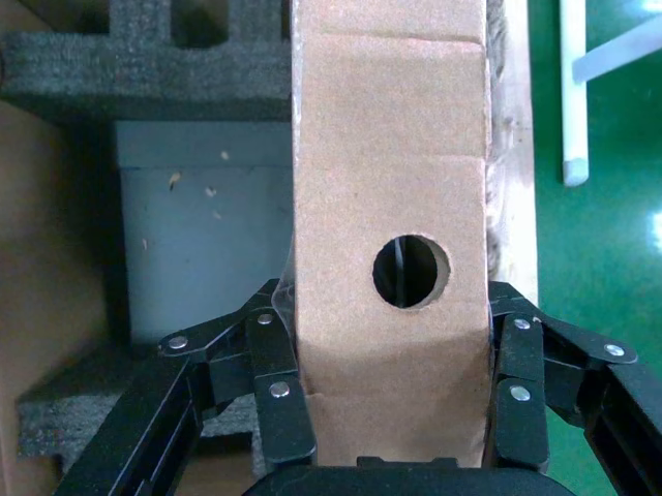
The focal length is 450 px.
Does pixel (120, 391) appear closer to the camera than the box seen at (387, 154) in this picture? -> No.
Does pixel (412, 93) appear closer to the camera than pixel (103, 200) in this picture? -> Yes.
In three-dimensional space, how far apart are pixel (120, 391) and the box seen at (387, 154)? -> 32.1 cm.
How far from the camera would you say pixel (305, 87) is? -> 11.6 cm.
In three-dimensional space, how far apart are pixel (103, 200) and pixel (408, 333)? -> 40.6 cm.
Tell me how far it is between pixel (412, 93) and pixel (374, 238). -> 3.9 cm.
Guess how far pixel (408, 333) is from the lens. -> 11.7 cm.
